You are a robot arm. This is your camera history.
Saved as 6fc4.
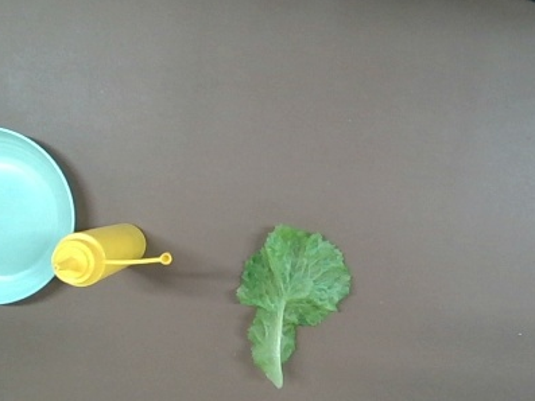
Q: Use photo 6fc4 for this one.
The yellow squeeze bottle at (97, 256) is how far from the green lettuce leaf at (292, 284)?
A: 216mm
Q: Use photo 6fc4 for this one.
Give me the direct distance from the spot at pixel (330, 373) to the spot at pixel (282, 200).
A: Looks like 207mm.
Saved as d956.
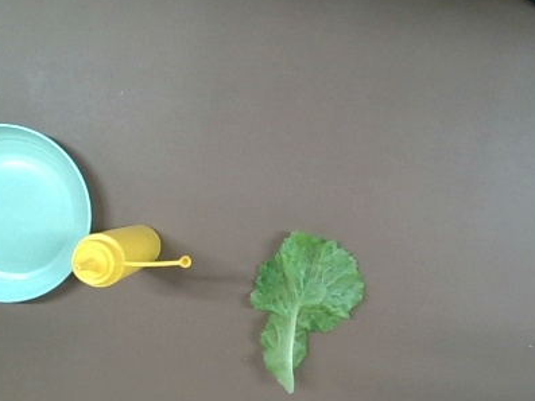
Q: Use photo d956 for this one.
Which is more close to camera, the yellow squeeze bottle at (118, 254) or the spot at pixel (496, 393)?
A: The nearer one is the yellow squeeze bottle at (118, 254).
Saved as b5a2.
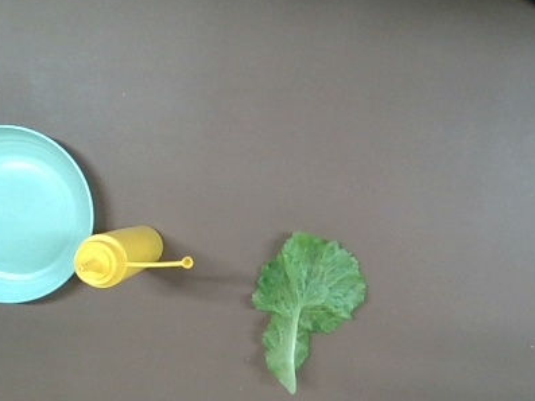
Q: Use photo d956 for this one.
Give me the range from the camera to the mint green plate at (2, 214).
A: Close to 590mm.
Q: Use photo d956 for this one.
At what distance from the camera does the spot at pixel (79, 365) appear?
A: I'd say 601mm.
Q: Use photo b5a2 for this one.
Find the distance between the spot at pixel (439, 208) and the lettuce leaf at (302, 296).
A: Best guess: 184mm.
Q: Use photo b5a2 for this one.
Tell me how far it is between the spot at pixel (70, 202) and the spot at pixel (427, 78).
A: Best guess: 422mm.
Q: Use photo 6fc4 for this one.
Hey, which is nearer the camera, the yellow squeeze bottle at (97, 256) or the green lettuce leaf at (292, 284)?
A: the yellow squeeze bottle
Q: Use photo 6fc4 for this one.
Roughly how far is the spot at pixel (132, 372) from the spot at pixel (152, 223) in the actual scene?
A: I'd say 176mm.
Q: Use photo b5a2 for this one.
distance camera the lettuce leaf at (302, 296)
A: The depth is 572mm.
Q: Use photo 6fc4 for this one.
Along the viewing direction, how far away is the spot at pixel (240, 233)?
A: Around 590mm.
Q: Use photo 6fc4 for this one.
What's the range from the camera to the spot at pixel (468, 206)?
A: Around 583mm.
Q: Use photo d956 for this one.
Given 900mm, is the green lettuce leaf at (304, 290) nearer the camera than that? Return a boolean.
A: True
